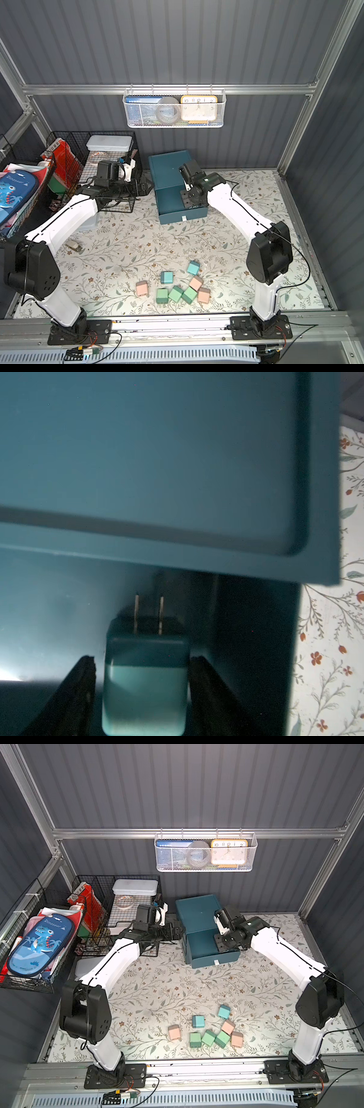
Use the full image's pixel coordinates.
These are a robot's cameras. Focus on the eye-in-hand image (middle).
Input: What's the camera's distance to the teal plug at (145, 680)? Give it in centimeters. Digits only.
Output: 8.7
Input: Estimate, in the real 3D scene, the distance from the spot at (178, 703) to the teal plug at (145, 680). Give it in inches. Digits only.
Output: 0.7
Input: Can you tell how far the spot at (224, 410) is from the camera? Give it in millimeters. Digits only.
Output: 65
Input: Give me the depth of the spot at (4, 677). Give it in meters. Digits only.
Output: 0.102
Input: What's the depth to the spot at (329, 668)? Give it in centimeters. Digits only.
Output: 31.8
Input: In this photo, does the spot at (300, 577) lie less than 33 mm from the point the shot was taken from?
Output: No
